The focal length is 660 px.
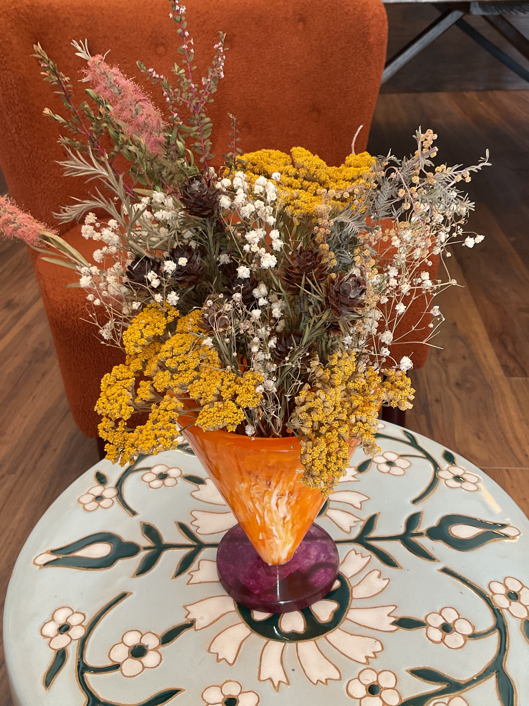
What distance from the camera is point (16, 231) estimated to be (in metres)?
0.49

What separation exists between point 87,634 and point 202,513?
0.19 m

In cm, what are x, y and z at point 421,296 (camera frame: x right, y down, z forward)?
(28, -10, 118)

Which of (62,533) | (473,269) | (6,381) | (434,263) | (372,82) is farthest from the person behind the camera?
(473,269)

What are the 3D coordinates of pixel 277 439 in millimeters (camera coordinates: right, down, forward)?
(10, 68, 523)

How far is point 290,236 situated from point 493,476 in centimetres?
98

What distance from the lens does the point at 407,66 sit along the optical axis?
14.2 feet

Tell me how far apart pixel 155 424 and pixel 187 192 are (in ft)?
0.55

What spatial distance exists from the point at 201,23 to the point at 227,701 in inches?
51.0

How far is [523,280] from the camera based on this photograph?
2132mm

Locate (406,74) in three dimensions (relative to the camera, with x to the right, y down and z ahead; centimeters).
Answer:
(95, -187, 438)

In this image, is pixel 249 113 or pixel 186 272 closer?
pixel 186 272

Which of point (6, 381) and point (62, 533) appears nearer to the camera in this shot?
point (62, 533)

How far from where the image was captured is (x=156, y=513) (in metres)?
0.74

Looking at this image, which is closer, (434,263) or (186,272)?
(186,272)

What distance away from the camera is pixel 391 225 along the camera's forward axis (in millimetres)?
947

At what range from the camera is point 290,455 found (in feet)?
1.74

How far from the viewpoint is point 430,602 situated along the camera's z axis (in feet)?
2.03

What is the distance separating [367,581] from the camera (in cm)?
65

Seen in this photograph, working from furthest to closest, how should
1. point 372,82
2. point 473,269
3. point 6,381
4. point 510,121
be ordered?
point 510,121
point 473,269
point 6,381
point 372,82

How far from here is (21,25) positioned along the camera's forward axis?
1213 millimetres

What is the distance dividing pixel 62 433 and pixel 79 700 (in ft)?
3.38

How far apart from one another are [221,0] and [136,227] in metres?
1.09
